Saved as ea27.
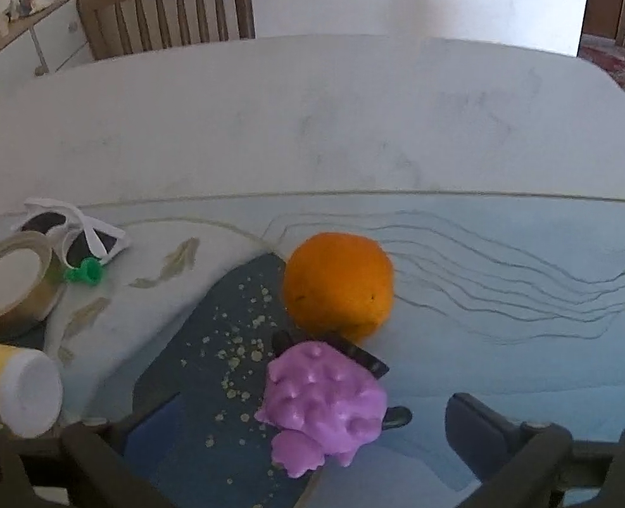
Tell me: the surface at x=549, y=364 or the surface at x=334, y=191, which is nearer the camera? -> The surface at x=549, y=364.
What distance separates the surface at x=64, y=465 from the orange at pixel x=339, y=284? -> 140mm.
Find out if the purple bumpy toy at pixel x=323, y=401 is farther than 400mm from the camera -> No.
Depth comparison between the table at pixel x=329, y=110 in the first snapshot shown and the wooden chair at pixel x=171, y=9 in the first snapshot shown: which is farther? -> The wooden chair.
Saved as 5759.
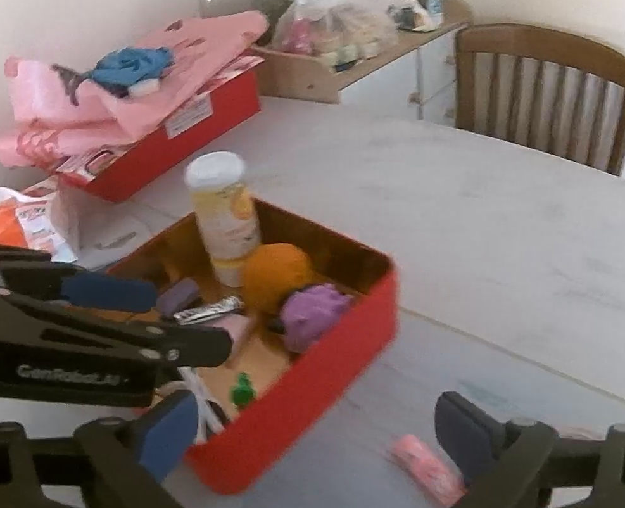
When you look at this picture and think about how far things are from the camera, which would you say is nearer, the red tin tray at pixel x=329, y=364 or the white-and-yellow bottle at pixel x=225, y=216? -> The red tin tray.
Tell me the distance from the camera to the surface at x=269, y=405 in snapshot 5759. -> 245mm.
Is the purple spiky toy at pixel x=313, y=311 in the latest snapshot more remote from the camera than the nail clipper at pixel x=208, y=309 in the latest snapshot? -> No.
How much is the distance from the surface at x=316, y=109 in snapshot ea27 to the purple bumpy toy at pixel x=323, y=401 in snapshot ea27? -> 288mm.
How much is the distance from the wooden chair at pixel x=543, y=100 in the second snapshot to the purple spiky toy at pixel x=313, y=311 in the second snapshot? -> 970mm.
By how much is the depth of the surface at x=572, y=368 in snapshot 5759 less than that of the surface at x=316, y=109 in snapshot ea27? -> 100mm.
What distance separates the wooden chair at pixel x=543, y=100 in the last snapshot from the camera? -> 988mm.
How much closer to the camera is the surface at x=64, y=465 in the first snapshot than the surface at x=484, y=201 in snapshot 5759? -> 376mm.
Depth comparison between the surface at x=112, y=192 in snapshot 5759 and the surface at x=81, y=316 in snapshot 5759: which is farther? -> The surface at x=112, y=192 in snapshot 5759.
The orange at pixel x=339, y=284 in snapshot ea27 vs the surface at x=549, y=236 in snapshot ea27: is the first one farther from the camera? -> No.
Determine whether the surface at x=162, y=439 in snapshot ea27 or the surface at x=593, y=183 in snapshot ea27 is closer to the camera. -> The surface at x=162, y=439 in snapshot ea27.
